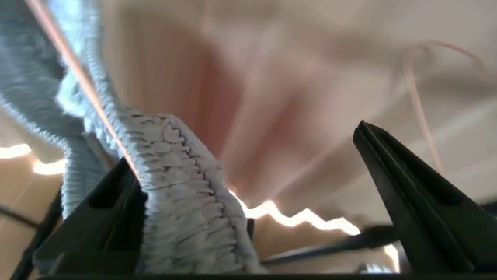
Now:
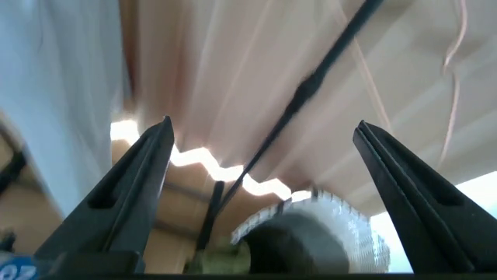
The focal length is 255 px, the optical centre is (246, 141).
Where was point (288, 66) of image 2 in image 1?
[327, 133]
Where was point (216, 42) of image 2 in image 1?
[243, 116]
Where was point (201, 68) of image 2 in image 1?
[226, 136]
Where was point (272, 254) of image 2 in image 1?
out of view
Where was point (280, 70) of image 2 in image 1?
[317, 136]
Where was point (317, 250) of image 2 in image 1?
out of view
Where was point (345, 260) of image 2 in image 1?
out of view
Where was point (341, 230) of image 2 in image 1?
out of view
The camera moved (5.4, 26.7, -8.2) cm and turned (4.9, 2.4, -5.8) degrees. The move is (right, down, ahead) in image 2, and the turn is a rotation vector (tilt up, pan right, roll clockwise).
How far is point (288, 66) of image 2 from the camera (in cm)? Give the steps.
In image 1: (327, 133)
Lens distortion: small
Corrected for the turn = (327, 133) rotated by (-4.9, -2.4, 5.8) degrees = (315, 162)
Shift in y = 162 - 66 = 96 px
Pixels from centre = 162 - 141 = 21 px
Depth = (focal length * move down - pixels from centre * move ahead) / shift = (255 * 26.7 - 21 * (-8.2)) / 96 = (6808.5 - (-172.2)) / 96 = 6980.7 / 96 = 72.7 cm
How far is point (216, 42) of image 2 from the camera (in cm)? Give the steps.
In image 1: (243, 116)
Lens distortion: small
Corrected for the turn = (243, 116) rotated by (-4.9, -2.4, 5.8) degrees = (234, 137)
Shift in y = 137 - 42 = 95 px
Pixels from centre = 137 - 141 = -4 px
Depth = (focal length * move down - pixels from centre * move ahead) / shift = (255 * 26.7 - (-4) * (-8.2)) / 95 = (6808.5 - 32.8) / 95 = 6775.7 / 95 = 71.3 cm
